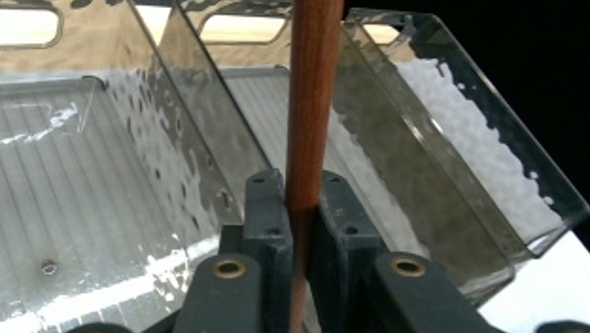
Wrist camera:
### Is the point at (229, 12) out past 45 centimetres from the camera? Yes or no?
no

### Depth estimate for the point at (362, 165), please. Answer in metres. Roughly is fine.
around 0.37 metres

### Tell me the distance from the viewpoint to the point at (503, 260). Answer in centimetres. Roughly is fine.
around 29 centimetres

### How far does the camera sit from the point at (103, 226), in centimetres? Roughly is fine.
around 23 centimetres

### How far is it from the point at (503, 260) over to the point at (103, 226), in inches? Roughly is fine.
around 10 inches

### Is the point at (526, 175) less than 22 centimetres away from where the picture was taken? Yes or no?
no

